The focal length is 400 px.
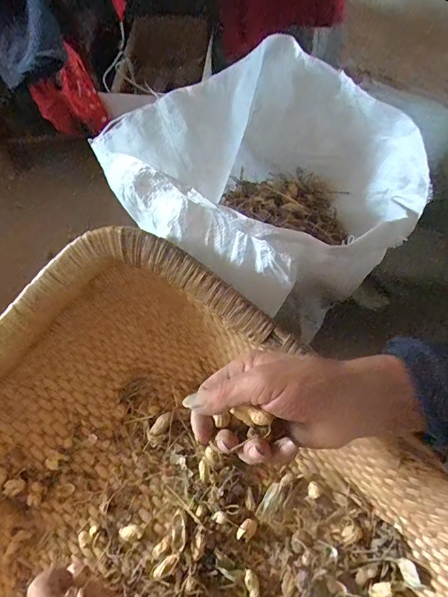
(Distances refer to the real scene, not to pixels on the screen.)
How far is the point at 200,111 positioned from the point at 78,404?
38.0 centimetres

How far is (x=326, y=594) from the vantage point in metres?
0.379

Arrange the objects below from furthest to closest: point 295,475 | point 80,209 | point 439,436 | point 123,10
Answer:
1. point 80,209
2. point 123,10
3. point 295,475
4. point 439,436

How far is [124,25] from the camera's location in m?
0.923

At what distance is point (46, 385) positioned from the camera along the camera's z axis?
0.470 meters

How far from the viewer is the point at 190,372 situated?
48.1 cm

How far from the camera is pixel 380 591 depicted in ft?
1.188

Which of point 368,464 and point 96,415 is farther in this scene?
point 96,415

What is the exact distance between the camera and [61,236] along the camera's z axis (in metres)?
1.158

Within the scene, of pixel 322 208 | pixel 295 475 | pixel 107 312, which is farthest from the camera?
pixel 322 208

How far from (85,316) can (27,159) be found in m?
0.792

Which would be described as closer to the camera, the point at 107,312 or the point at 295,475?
the point at 295,475

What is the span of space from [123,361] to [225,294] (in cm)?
18.2

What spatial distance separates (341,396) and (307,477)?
0.186 metres

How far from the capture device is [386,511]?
15.45 inches

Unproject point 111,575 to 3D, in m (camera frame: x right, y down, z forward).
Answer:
(-0.114, 0.280, 0.402)

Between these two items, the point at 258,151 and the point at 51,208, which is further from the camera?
the point at 51,208

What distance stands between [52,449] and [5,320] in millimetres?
160

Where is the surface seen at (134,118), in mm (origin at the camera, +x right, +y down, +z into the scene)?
(-102, -205, 452)

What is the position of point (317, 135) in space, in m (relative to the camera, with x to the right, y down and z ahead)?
(0.129, -0.224, 0.545)

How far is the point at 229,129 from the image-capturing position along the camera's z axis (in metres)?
0.495

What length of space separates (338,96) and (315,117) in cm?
4.9

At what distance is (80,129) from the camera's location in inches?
37.71
